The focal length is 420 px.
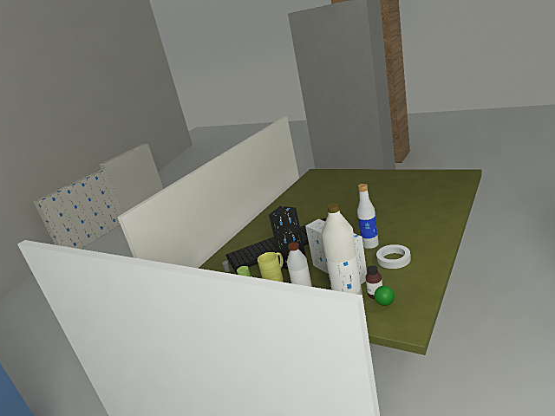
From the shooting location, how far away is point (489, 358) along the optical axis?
1778 millimetres

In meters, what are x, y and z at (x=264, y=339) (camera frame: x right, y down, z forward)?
(-0.024, 0.230, 0.737)

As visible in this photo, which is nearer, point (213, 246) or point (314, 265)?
point (314, 265)

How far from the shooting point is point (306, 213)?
1841mm

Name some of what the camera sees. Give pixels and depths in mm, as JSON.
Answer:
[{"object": "mug", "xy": [270, 268], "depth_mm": 1366}, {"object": "box", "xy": [286, 230], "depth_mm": 1386}, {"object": "bottle", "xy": [367, 218], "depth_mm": 1435}]

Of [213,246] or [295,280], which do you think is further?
[213,246]

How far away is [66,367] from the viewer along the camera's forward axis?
7.542 ft

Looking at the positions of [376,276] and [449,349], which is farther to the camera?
[449,349]

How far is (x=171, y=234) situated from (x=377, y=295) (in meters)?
0.81

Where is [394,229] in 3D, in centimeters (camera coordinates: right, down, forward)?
(43.6, 8.0, 156.9)

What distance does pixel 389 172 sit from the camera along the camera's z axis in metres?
2.06

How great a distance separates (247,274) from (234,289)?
737mm

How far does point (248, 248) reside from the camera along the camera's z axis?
163.1 centimetres

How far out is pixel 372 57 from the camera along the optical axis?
276.0 centimetres

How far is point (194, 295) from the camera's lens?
78.0cm

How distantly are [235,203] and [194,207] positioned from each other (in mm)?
266

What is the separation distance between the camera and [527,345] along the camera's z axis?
1797 mm

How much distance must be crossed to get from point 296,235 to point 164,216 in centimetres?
50.5
